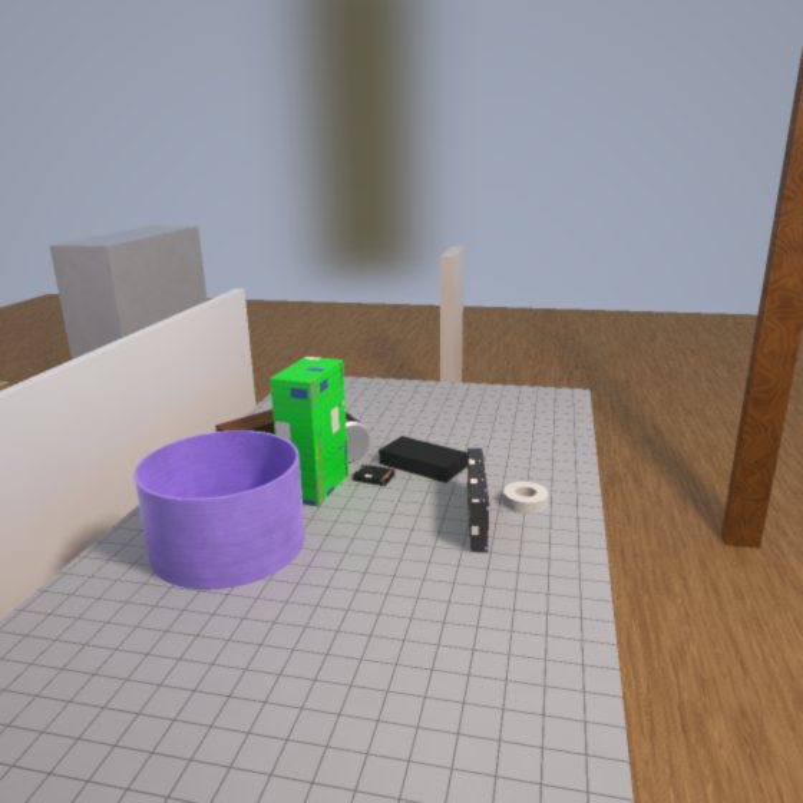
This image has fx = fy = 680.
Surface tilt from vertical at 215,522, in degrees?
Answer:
0
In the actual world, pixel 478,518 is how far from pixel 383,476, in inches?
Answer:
9.5
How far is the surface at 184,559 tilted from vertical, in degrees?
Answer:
0
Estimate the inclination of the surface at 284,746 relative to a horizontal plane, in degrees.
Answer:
0
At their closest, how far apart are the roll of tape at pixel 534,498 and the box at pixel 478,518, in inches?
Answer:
1.2
